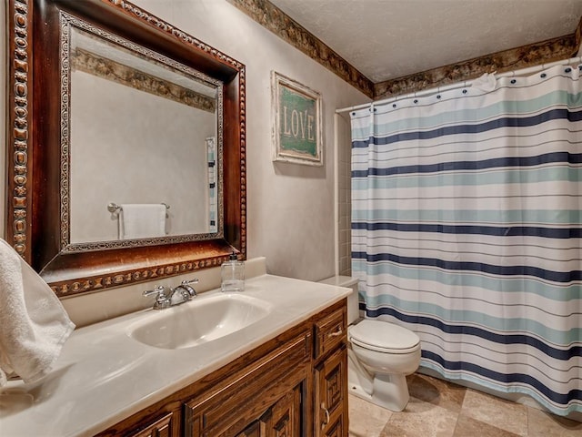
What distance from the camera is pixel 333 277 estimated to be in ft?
7.65

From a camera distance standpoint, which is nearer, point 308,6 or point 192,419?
point 192,419

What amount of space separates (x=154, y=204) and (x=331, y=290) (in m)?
0.83

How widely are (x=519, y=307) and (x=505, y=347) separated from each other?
10.2 inches

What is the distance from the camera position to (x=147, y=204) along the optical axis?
120 cm

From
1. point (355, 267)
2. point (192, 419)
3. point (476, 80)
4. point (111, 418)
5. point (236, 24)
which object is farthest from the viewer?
point (355, 267)

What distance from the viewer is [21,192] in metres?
0.87

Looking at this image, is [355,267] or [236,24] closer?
[236,24]

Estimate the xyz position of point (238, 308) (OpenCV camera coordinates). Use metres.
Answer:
(-0.22, 0.37, 1.25)

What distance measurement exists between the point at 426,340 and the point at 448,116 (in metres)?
1.50

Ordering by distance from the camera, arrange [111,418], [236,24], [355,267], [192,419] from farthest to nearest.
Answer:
[355,267]
[236,24]
[192,419]
[111,418]

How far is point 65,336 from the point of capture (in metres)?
0.70

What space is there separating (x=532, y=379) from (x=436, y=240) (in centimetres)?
93

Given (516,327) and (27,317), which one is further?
(516,327)

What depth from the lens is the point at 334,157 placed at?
2.39 m

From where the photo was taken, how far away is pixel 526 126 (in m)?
1.70

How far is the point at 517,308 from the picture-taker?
1760mm

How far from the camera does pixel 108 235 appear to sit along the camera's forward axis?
1082mm

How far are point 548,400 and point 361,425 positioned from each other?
104cm

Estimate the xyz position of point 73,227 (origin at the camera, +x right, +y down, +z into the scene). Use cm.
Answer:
(-72, 3, 100)

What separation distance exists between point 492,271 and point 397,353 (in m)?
0.76

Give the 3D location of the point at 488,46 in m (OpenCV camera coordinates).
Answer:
(1.52, -1.32, 2.33)

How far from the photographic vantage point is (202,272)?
136 centimetres
